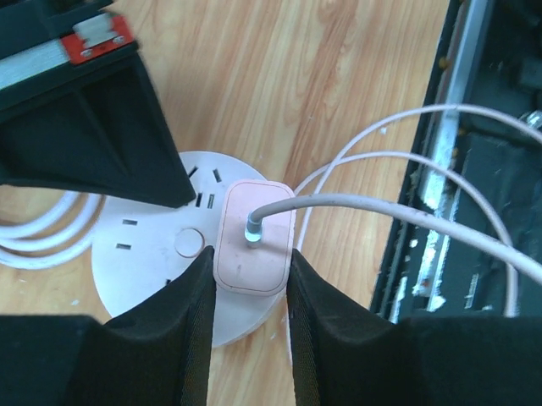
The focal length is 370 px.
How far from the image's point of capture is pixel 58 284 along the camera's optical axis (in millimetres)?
206

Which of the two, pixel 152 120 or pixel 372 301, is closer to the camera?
pixel 152 120

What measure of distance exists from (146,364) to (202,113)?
19.6 cm

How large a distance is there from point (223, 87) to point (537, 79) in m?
0.190

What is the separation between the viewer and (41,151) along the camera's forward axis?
12.8cm

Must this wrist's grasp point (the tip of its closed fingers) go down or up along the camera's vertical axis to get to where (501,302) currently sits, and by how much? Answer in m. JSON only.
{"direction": "down", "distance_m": 0.036}

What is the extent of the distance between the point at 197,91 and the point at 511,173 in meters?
0.197

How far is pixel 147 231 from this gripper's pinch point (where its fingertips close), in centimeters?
6.5

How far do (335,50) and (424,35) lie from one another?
59mm

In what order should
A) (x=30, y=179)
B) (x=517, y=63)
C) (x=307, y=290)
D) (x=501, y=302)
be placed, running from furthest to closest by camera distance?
(x=517, y=63) > (x=501, y=302) > (x=30, y=179) > (x=307, y=290)

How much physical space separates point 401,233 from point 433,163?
0.048 metres

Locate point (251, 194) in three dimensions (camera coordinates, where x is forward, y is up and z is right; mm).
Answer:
(128, 3, -7)

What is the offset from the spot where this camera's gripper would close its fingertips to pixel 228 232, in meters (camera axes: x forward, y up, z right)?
(-0.024, 0.010, -0.008)

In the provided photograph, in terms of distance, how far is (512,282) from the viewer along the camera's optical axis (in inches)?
8.19

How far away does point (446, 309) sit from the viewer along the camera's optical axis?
0.207 meters

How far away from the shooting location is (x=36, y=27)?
0.093m

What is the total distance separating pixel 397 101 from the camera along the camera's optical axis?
0.231 m

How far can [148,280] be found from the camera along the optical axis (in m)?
0.176

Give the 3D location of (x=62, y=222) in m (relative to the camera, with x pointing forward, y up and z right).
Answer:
(0.213, -0.011, -0.125)

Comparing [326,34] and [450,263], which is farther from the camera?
[326,34]

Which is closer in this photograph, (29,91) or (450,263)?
(29,91)

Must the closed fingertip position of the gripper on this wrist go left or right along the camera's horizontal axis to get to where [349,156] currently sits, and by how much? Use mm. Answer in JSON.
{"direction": "right", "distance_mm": 54}

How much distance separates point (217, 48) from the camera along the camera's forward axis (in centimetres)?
23.6

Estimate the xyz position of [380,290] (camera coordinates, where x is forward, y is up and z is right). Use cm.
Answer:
(21.0, -5.0, 6.2)

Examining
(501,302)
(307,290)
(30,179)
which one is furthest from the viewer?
(501,302)

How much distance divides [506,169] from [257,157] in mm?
149

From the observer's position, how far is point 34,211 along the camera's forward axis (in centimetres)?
21.4
